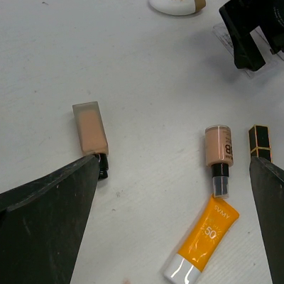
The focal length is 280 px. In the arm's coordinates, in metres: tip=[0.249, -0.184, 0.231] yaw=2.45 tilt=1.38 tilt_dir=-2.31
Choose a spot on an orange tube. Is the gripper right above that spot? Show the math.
Orange tube: pixel (206, 238)
Going straight down, the gripper lands at: (135, 226)
Offset right in the picture ≈ 0.083 m
Offset up in the picture ≈ -0.013 m
Picture right, in the arm's axes = (cos(yaw), sin(yaw)) = (cos(2.45), sin(2.45)) = (-0.770, 0.638)
Picture up, in the arm's axes = (-sin(yaw), cos(yaw)) = (-0.638, -0.770)
Move = offset right × picture right + offset up × picture up = 0.083 × (-0.770, 0.638) + (-0.013) × (-0.638, -0.770) = (-0.056, 0.063) m
New position = tip + move = (0.249, -0.184) + (-0.056, 0.063) = (0.193, -0.121) m
Length of the move = √((-0.056)² + 0.063²) = 0.084 m
Lined up (within 0.02 m)? 0.084 ≥ 0.02, so no
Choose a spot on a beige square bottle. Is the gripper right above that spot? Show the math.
Beige square bottle: pixel (90, 128)
Going straight down, the gripper lands at: (135, 226)
Offset right in the picture ≈ -0.067 m
Offset up in the picture ≈ 0.106 m
Picture right, in the arm's axes = (cos(yaw), sin(yaw)) = (cos(2.45), sin(2.45)) = (-0.770, 0.638)
Picture up, in the arm's axes = (-sin(yaw), cos(yaw)) = (-0.638, -0.770)
Move = offset right × picture right + offset up × picture up = -0.067 × (-0.770, 0.638) + 0.106 × (-0.638, -0.770) = (-0.016, -0.124) m
New position = tip + move = (0.249, -0.184) + (-0.016, -0.124) = (0.233, -0.308) m
Length of the move = √((-0.016)² + (-0.124)²) = 0.125 m
Lined up (within 0.02 m)? 0.125 ≥ 0.02, so no
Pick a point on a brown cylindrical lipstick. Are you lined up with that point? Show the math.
Brown cylindrical lipstick: pixel (218, 145)
Going straight down, the gripper lands at: (135, 226)
Offset right in the picture ≈ 0.096 m
Offset up in the picture ≈ 0.100 m
Picture right, in the arm's axes = (cos(yaw), sin(yaw)) = (cos(2.45), sin(2.45)) = (-0.770, 0.638)
Picture up, in the arm's axes = (-sin(yaw), cos(yaw)) = (-0.638, -0.770)
Move = offset right × picture right + offset up × picture up = 0.096 × (-0.770, 0.638) + 0.100 × (-0.638, -0.770) = (-0.138, -0.016) m
New position = tip + move = (0.249, -0.184) + (-0.138, -0.016) = (0.111, -0.200) m
Length of the move = √((-0.138)² + (-0.016)²) = 0.139 m
Lined up (within 0.02 m)? 0.139 ≥ 0.02, so no
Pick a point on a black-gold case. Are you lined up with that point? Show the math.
Black-gold case: pixel (259, 141)
Going straight down, the gripper lands at: (135, 226)
Offset right in the picture ≈ 0.164 m
Offset up in the picture ≈ 0.119 m
Picture right, in the arm's axes = (cos(yaw), sin(yaw)) = (cos(2.45), sin(2.45)) = (-0.770, 0.638)
Picture up, in the arm's axes = (-sin(yaw), cos(yaw)) = (-0.638, -0.770)
Move = offset right × picture right + offset up × picture up = 0.164 × (-0.770, 0.638) + 0.119 × (-0.638, -0.770) = (-0.202, 0.013) m
New position = tip + move = (0.249, -0.184) + (-0.202, 0.013) = (0.047, -0.171) m
Length of the move = √((-0.202)² + 0.013²) = 0.202 m
Lined up (within 0.02 m)? 0.202 ≥ 0.02, so no
